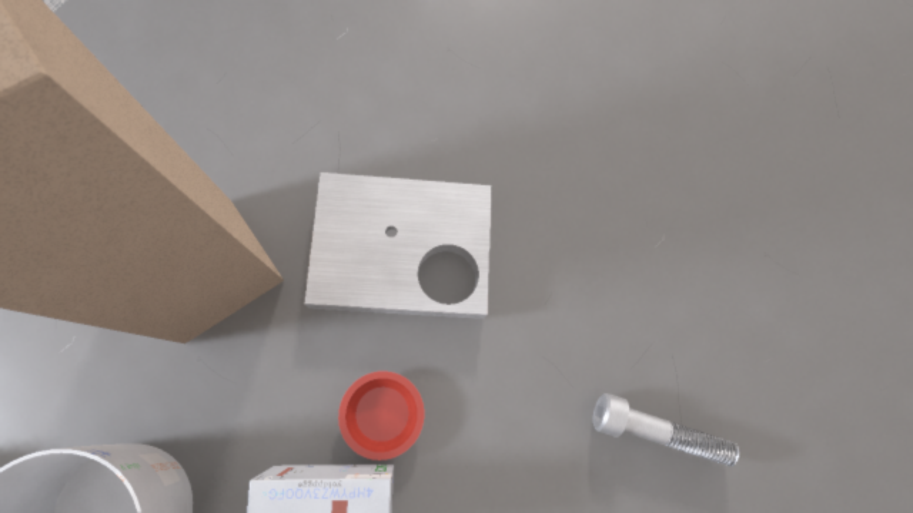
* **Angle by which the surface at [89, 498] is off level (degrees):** 0 deg
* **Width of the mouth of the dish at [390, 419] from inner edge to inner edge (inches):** 1.7 inches
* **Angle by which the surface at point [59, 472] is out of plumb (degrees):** 5 deg
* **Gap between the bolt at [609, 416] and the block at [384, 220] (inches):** 3.6 inches
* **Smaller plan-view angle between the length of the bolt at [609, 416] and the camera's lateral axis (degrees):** 18 deg
